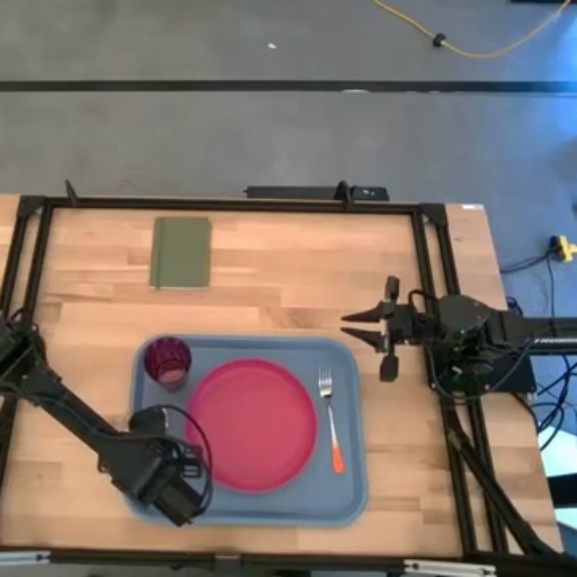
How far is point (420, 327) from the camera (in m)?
0.88
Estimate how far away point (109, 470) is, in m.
0.69
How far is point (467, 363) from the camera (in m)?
0.92
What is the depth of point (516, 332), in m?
0.85
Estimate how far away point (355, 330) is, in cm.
92.3
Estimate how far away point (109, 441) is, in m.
0.69
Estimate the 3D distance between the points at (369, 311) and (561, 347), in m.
0.34
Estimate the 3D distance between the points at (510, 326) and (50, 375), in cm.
73.3
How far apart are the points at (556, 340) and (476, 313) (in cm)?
17.3
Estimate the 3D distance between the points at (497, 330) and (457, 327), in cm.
10.6
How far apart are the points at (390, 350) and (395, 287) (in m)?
0.11
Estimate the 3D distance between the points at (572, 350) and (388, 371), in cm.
33.1
